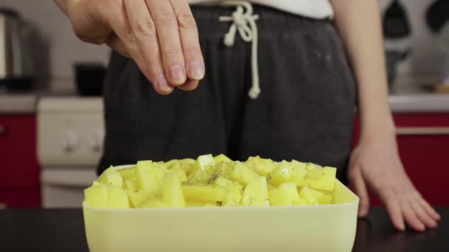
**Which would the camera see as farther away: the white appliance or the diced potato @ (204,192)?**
white appliance

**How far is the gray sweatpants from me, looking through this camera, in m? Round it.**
1.5

